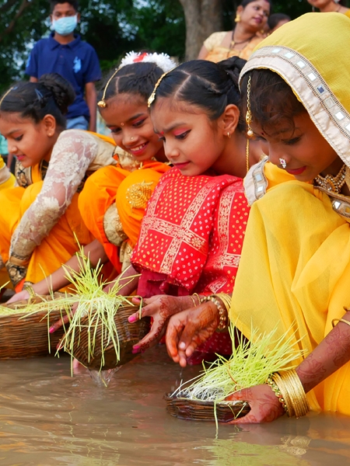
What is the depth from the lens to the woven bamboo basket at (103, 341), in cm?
277.0
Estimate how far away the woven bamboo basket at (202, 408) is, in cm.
229.5
